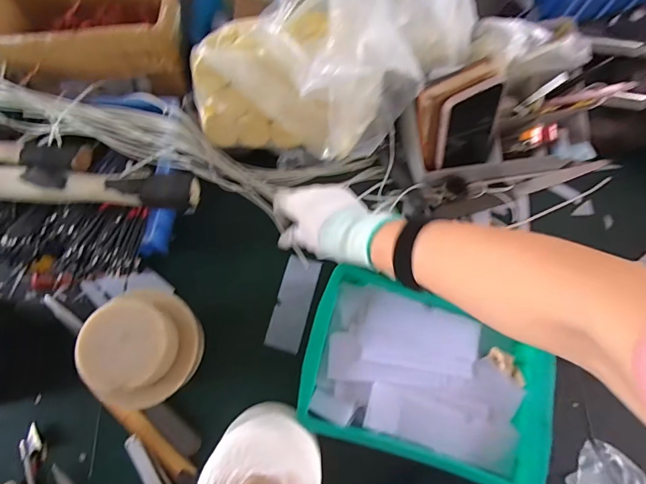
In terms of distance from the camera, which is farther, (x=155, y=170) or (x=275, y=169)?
(x=275, y=169)

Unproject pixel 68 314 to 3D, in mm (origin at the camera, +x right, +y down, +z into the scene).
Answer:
(-346, 98, 498)

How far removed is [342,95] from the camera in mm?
435

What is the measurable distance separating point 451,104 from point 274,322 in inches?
13.12

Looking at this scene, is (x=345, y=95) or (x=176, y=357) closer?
(x=176, y=357)

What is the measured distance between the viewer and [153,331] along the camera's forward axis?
336mm

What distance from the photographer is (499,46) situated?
465 millimetres

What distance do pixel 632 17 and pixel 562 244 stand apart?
0.686 m

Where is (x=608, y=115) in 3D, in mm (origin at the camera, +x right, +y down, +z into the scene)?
(413, -186, 578)

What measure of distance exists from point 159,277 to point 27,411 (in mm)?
213

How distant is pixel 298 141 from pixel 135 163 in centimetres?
20.9

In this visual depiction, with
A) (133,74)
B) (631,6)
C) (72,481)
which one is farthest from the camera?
(631,6)

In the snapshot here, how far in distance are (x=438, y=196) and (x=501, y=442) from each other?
0.971 feet

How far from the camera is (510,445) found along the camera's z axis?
41.5 centimetres

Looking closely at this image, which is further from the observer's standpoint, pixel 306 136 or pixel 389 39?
pixel 306 136

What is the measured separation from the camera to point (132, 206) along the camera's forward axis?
0.419 meters

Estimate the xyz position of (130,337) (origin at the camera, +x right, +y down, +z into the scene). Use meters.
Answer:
(-0.172, 0.084, 0.332)

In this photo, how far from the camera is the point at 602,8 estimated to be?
2.085 ft

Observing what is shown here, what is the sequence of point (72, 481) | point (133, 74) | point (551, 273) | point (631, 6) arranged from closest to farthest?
point (551, 273), point (72, 481), point (133, 74), point (631, 6)

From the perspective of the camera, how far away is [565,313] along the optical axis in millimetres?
242

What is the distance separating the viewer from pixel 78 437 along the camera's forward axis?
17.44 inches

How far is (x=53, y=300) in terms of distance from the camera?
0.490 meters

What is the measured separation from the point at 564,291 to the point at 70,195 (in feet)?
1.485
